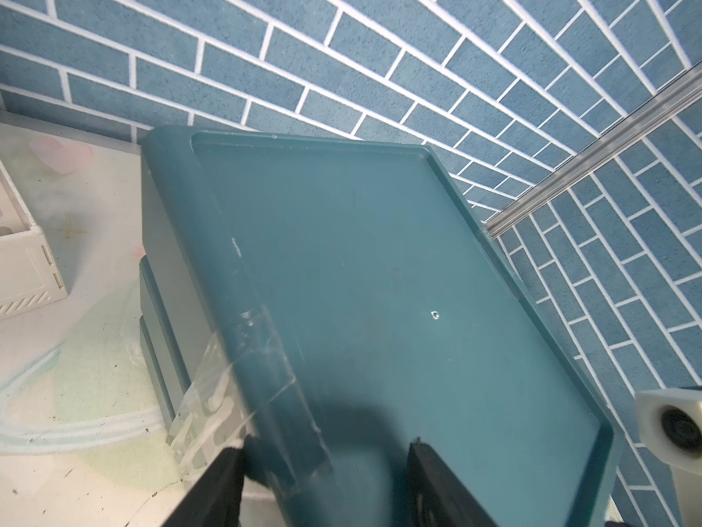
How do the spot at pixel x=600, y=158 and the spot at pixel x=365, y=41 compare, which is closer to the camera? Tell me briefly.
The spot at pixel x=365, y=41 is nearer.
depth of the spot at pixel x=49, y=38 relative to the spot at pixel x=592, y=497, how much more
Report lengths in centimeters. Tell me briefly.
by 14 centimeters
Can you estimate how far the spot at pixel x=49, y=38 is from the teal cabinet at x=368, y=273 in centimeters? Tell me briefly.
Estimated: 40 centimeters.
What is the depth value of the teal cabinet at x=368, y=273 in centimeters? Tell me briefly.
The teal cabinet at x=368, y=273 sits about 13 centimeters away.
